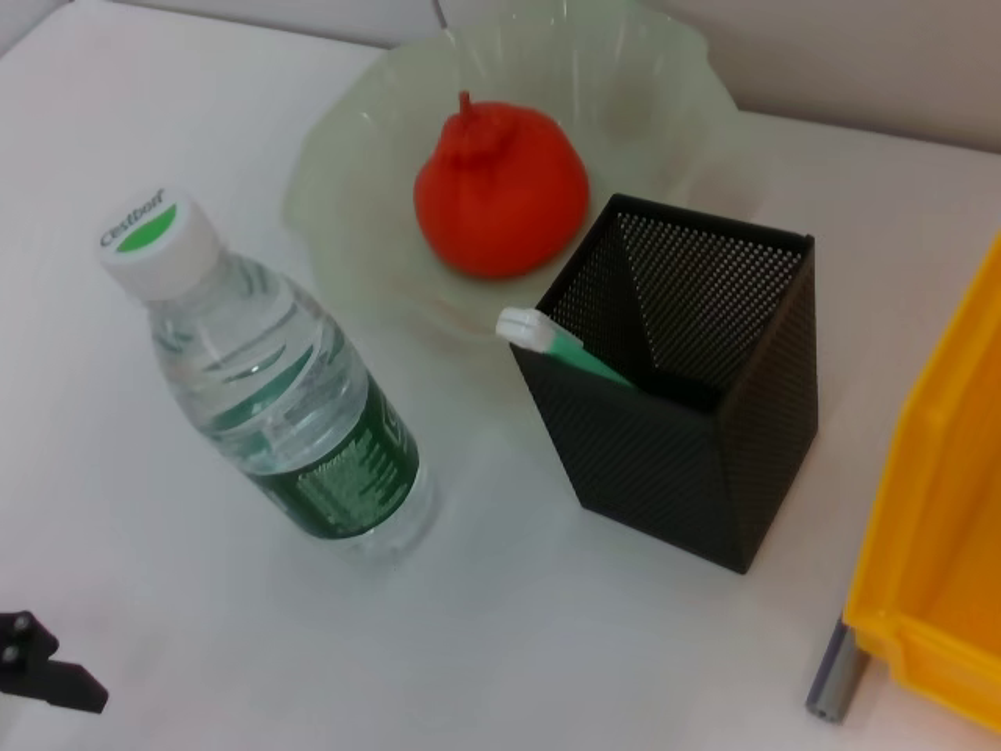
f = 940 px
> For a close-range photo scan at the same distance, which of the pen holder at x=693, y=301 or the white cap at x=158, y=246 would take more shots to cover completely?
the pen holder
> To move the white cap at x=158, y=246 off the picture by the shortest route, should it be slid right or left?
left
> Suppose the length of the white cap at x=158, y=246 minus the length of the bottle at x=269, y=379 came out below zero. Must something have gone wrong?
no
